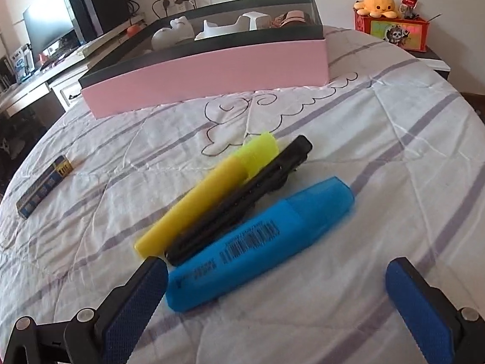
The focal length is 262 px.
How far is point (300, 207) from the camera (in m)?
0.12
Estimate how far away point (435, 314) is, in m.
0.06
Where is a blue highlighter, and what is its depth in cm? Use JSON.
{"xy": [262, 243], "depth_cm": 11.3}
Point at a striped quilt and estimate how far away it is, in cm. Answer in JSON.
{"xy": [364, 158], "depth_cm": 15.4}
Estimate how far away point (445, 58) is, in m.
1.16
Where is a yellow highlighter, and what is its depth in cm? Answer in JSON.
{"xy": [212, 196], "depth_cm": 13.5}
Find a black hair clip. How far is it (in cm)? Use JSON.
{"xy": [246, 201], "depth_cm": 13.2}
